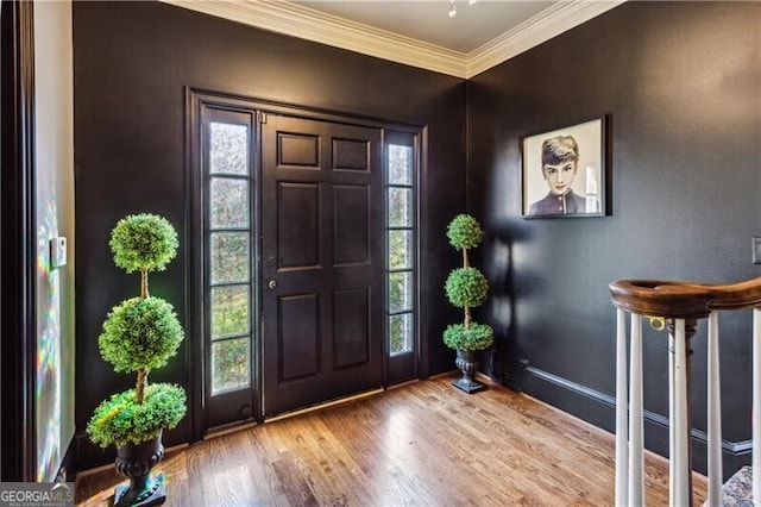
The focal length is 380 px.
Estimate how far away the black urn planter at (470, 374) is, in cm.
312.5
